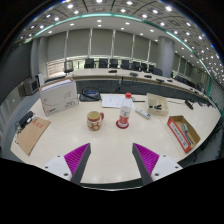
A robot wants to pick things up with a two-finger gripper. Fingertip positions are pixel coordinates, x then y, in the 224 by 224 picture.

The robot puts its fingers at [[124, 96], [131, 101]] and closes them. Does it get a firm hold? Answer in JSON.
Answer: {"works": true}

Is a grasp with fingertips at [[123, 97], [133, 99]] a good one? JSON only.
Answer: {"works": true}

